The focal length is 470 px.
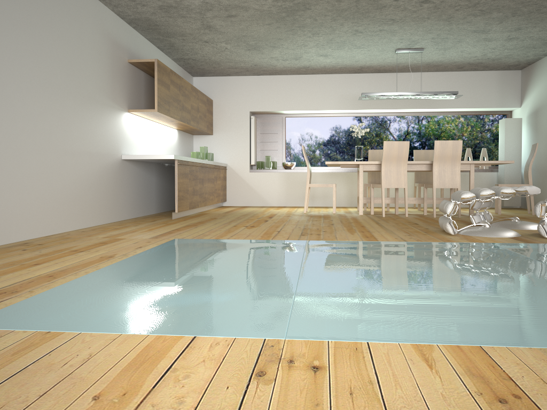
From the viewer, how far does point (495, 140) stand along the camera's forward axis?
8.89m

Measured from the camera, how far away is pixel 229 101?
8928mm

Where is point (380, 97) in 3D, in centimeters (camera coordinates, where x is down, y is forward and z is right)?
(-140, 712, 160)

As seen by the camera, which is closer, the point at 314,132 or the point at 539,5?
the point at 539,5

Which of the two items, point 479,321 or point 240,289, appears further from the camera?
point 240,289

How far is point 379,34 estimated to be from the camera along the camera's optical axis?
251 inches

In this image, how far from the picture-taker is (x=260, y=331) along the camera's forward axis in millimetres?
1543

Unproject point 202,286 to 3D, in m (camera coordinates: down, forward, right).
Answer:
(0.44, 2.19, -0.33)

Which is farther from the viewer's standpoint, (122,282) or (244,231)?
(244,231)

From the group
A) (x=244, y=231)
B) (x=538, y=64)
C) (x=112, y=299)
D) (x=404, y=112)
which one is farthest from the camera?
(x=404, y=112)

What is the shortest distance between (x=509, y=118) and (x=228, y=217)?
5164 mm

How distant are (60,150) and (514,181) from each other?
23.3ft

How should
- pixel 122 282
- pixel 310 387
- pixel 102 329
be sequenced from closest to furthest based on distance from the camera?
pixel 310 387, pixel 102 329, pixel 122 282

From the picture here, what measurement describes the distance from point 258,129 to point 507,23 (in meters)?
4.72

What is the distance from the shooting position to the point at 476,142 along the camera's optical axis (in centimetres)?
892

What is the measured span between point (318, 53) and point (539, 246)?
15.5 feet

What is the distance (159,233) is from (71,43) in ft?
6.68

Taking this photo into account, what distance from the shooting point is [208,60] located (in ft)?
25.3

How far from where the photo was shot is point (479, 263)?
9.17ft

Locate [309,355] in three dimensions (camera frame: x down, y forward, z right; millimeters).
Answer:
(465, 1339, 102)

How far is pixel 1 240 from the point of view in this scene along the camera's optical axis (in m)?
3.59

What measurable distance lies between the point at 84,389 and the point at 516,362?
1120 millimetres

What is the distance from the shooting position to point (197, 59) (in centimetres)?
768
